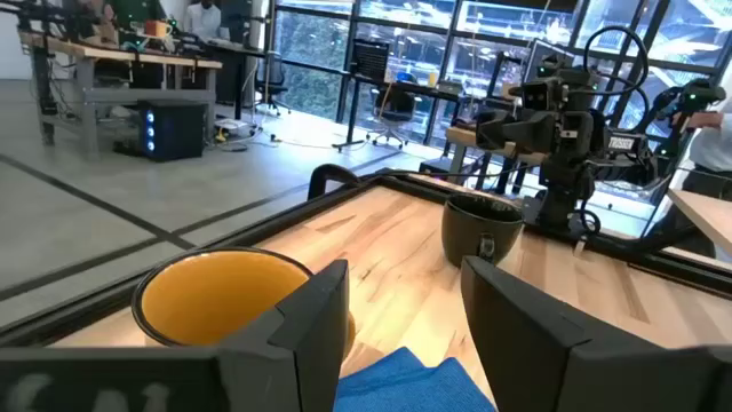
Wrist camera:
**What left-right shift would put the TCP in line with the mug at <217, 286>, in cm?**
12.5 cm left

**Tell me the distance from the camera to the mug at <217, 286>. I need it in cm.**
27.8 cm

